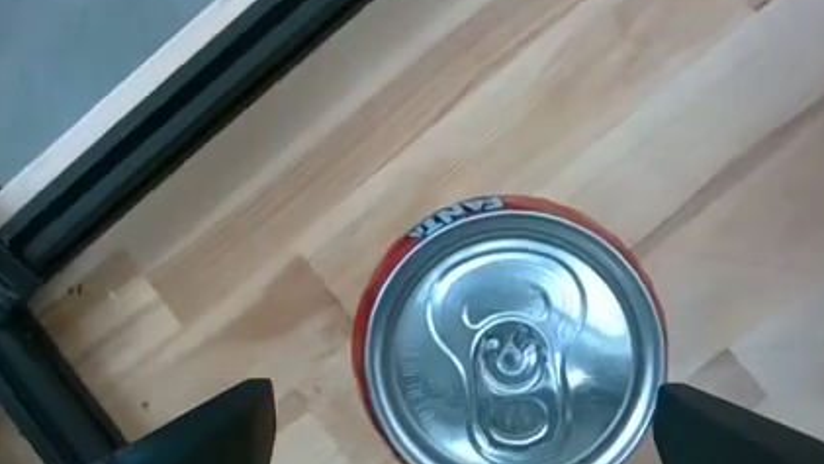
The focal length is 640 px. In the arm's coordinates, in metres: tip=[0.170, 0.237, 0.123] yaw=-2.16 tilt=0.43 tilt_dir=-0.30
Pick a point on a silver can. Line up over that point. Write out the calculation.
Silver can: pixel (509, 351)
Where the gripper would land: (469, 404)
Gap right in the picture ≈ 0.007 m
Gap up in the picture ≈ 0.009 m
Picture right, in the arm's axes = (cos(yaw), sin(yaw)) = (cos(-2.16), sin(-2.16)) = (-0.556, -0.831)
Picture up, in the arm's axes = (-sin(yaw), cos(yaw)) = (0.831, -0.556)
Move = gap right × picture right + gap up × picture up = 0.007 × (-0.556, -0.831) + 0.009 × (0.831, -0.556) = (0.004, -0.011) m
Goal = tip + move = (0.170, 0.237) + (0.004, -0.011) = (0.174, 0.226) m
Distance to move = √(0.004² + (-0.011)²) = 0.012 m
Lined up to begin with (within 0.02 m)? 0.012 < 0.02, so yes
